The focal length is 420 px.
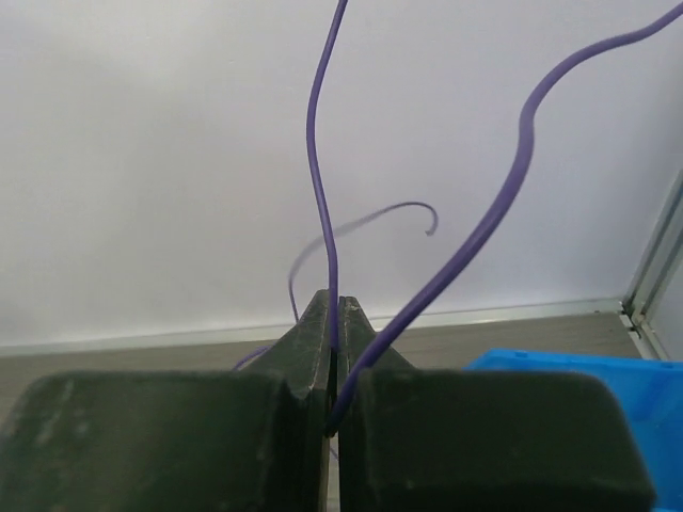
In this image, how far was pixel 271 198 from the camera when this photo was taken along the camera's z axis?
0.53m

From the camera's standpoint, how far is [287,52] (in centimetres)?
40.8

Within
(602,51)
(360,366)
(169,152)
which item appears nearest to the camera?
(360,366)

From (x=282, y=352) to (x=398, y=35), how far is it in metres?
0.39

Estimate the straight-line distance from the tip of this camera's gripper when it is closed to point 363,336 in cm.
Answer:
4.8

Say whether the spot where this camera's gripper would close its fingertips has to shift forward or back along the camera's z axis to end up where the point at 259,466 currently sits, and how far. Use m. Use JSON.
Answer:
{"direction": "back", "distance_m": 0.115}

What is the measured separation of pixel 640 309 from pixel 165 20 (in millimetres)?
704

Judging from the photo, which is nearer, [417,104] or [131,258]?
[417,104]

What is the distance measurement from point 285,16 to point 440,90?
6.57 inches

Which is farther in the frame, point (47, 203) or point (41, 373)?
point (41, 373)

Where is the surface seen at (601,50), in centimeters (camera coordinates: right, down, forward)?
(24.4, -19.3, 39.0)

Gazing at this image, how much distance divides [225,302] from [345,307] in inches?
22.68

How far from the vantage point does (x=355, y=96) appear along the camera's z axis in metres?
0.43

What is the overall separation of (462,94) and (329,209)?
8.15 inches

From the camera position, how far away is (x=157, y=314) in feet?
2.29

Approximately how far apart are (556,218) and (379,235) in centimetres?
22.6

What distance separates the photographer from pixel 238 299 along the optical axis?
0.66 m

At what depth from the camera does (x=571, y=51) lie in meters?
0.40

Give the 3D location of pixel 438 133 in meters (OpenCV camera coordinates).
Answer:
(0.104, -0.134, 0.458)

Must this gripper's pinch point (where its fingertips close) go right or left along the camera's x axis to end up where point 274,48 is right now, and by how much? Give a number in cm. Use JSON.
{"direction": "left", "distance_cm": 6.4}

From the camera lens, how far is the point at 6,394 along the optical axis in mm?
681

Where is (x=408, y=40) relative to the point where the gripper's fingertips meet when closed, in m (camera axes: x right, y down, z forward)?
(0.065, -0.223, 0.246)

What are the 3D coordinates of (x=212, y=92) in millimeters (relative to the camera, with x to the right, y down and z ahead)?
(-137, -172, 437)

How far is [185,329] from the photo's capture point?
721 mm

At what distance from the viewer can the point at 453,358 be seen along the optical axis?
1.923 ft

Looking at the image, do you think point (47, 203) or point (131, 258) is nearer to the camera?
point (47, 203)

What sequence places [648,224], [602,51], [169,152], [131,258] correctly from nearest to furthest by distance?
[602,51]
[169,152]
[648,224]
[131,258]
